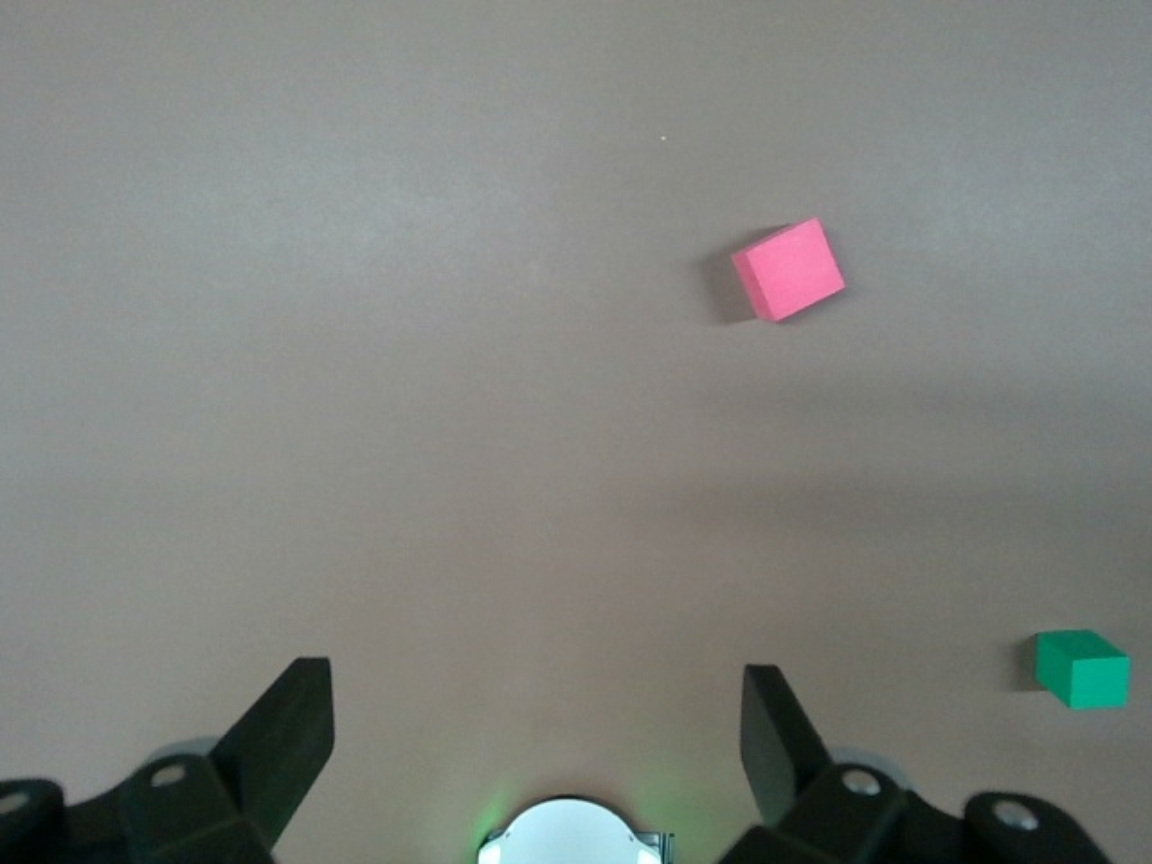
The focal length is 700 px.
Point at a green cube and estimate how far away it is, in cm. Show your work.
Location: (1082, 666)
Edges: (1082, 630), (1082, 708)
Apparent size = 708 - 630 = 78 px
Real size: about 7.1 cm
Depth = focal length * real size / apparent size = 700 * 7.1 / 78 = 63.7 cm
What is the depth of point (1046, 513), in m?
0.633
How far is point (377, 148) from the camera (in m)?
0.582
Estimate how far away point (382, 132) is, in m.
0.579
